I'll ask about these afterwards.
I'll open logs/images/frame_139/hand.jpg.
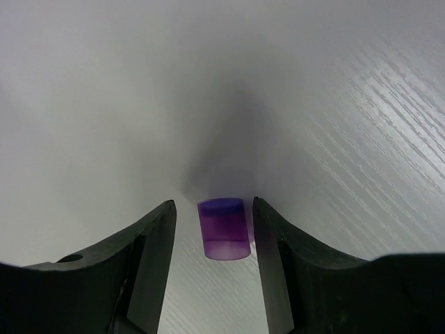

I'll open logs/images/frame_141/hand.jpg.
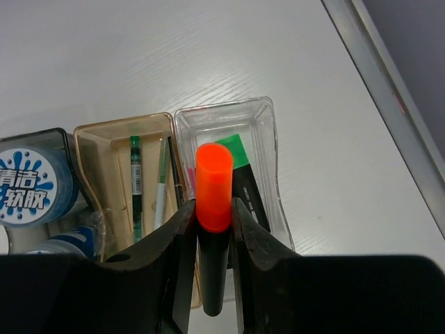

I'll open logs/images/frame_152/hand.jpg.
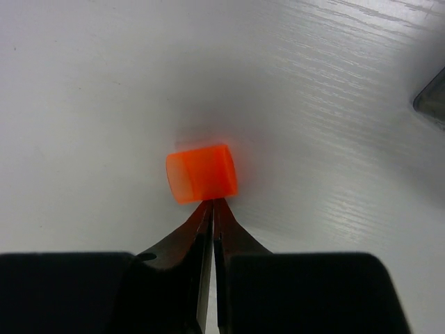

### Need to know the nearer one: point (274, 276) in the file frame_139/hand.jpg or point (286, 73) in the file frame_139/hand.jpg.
point (274, 276) in the file frame_139/hand.jpg

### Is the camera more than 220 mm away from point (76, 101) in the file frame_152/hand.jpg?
no

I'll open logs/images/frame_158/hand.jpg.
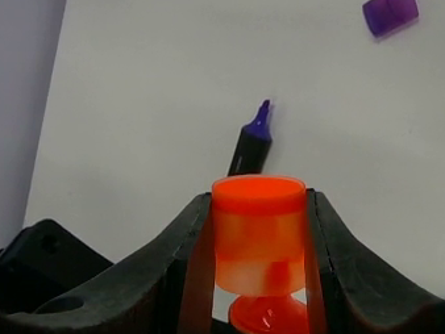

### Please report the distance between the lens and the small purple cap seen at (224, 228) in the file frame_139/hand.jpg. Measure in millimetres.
141

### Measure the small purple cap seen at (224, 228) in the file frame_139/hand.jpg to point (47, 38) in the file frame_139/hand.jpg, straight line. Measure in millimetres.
149

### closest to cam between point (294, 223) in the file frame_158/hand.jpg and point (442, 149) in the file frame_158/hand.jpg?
point (294, 223) in the file frame_158/hand.jpg

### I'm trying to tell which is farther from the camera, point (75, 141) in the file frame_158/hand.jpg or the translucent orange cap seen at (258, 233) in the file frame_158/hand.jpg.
point (75, 141) in the file frame_158/hand.jpg

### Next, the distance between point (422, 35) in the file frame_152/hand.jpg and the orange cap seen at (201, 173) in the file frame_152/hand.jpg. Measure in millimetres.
110

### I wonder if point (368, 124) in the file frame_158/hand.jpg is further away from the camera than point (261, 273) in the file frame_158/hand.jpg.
yes

